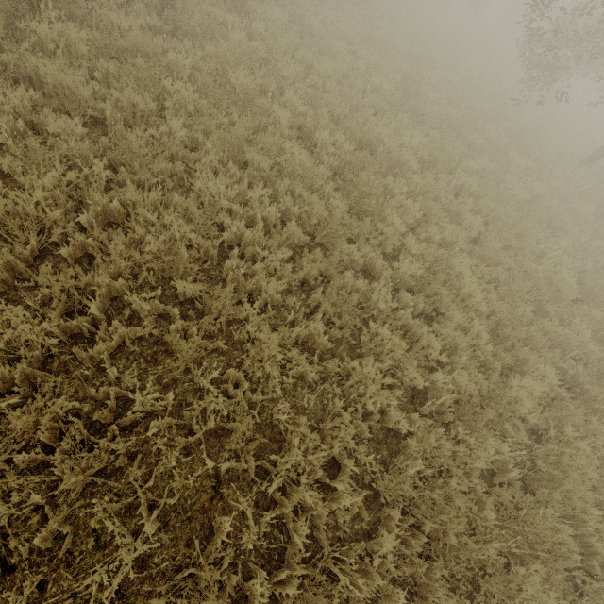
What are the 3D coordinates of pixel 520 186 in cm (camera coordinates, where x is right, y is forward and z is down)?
(585, 809, -310)

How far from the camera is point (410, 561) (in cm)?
306

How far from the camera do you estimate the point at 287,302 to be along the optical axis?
13.7 ft

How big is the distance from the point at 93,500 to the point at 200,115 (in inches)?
212

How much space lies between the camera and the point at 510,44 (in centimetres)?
2519

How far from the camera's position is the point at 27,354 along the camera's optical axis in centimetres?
252

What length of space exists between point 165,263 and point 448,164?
7644 mm

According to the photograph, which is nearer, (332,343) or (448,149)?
(332,343)

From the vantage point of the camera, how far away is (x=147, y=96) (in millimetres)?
4820

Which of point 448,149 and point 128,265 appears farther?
point 448,149

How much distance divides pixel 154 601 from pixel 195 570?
1.25 feet

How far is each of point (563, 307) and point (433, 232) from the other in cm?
342

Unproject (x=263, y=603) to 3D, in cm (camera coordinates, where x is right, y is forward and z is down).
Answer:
(-32, 256, 256)

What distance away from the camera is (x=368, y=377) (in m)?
3.51

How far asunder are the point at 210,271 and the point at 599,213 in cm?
1384

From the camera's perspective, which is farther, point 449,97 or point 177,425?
point 449,97

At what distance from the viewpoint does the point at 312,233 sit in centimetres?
497

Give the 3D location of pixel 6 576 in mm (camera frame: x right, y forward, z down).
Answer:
(-2097, 2141, 1943)

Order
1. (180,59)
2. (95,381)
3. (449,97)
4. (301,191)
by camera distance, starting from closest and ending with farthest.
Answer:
(95,381) → (301,191) → (180,59) → (449,97)

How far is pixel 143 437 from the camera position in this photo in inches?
103

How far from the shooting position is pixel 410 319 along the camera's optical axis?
477 cm

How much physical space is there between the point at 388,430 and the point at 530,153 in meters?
12.3

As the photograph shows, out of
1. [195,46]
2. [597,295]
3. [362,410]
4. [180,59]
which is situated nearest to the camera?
[362,410]
